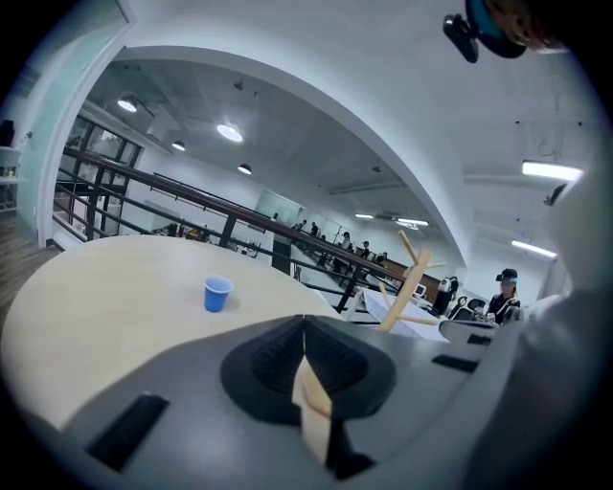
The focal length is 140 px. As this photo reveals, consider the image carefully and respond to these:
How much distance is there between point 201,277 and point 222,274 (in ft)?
0.303

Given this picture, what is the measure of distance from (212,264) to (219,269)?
4.4 cm

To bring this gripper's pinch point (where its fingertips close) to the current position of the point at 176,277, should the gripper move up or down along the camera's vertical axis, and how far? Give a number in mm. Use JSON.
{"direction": "down", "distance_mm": 46}

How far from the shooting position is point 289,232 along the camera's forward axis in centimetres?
111.0

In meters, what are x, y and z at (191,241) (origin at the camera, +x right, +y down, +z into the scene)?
(-0.595, -0.017, 0.641)

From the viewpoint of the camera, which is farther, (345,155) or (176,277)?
(345,155)

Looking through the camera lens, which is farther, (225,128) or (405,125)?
(225,128)

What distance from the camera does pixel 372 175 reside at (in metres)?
4.087

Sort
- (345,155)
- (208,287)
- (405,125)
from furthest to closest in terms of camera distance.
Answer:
(345,155) > (405,125) > (208,287)

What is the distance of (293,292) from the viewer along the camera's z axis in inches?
25.48

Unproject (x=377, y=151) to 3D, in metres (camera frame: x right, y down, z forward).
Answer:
(0.799, -1.027, 1.327)

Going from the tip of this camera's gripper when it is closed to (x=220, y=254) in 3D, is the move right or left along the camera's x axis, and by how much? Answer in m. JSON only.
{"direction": "left", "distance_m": 0.441}

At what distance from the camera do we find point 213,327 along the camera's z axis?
0.270 metres

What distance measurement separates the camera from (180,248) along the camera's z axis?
0.522m

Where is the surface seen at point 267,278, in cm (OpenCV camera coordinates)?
(-17.7, 16.2, 66.4)

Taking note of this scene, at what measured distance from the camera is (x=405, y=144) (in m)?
1.272

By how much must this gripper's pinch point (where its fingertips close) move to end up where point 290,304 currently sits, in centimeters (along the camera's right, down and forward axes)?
(-6.3, 17.7, 41.8)

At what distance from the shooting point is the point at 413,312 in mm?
1079

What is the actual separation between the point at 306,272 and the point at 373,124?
4.698 m

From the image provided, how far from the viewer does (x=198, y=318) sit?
0.272 metres

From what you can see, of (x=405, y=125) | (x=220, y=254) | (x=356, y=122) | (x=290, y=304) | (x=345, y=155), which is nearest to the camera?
(x=290, y=304)

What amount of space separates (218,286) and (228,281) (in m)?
0.028

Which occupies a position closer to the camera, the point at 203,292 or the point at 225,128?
the point at 203,292

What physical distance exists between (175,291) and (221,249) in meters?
0.479

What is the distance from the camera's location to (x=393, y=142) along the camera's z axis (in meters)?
1.188

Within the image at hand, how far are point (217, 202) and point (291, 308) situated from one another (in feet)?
2.819

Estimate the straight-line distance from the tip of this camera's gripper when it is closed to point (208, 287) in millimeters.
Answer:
296
